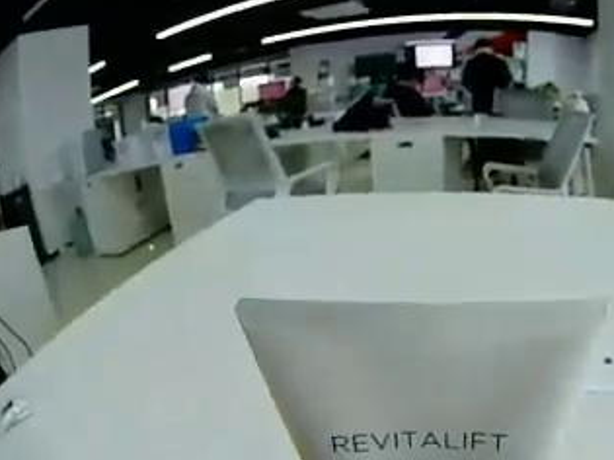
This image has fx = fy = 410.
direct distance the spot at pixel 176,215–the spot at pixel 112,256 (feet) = 3.3
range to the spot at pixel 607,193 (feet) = 7.0
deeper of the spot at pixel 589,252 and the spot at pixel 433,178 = spot at pixel 433,178
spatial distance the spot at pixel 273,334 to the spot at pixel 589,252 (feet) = 1.9
